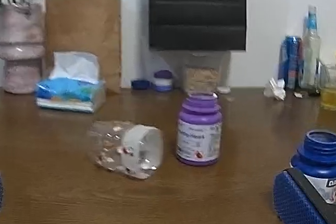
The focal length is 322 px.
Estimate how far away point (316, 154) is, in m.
0.279
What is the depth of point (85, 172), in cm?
42.3
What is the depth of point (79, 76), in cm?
73.2
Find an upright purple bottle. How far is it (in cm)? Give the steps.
Pixel: (198, 130)
Edges: (198, 166), (200, 93)
Apparent size = √((200 - 198)² + (166 - 93)²) = 73 px
Actual size ≈ 10.5 cm
Distance = focal length × actual size / apparent size = 322 × 10.5 / 73 = 46.3 cm
